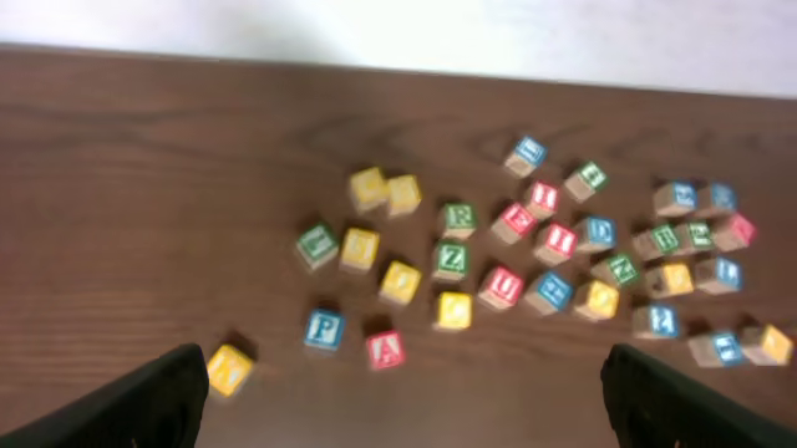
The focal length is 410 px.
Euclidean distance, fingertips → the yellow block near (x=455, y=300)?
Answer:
Approx. 11.8 in
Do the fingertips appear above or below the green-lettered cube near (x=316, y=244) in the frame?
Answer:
Below
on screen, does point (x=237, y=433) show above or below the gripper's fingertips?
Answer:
Below
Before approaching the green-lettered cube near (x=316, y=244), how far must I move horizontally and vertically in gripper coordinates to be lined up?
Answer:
3.2 in left and 4.5 in down
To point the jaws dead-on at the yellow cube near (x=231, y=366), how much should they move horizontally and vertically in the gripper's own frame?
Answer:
5.6 in left and 7.2 in down
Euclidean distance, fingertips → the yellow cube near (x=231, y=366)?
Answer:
Approx. 11.6 in
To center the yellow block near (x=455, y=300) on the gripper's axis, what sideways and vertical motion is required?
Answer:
2.0 in right and 6.5 in down
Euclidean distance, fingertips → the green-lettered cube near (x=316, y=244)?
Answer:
Approx. 11.9 in
